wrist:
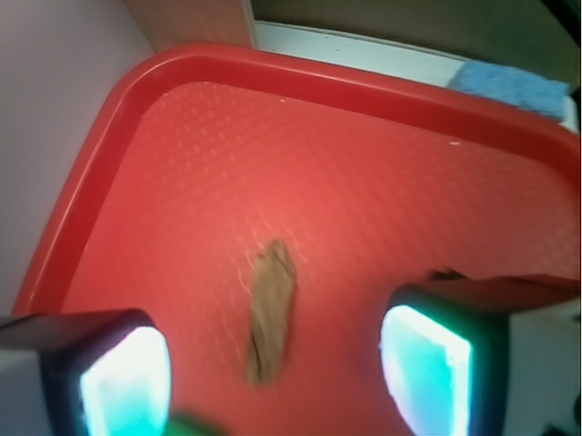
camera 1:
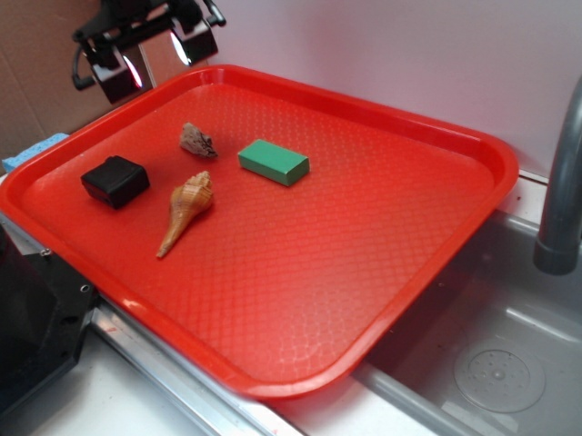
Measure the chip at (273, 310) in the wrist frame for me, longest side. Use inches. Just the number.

2.7

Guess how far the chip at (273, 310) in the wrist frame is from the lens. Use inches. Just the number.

5.4

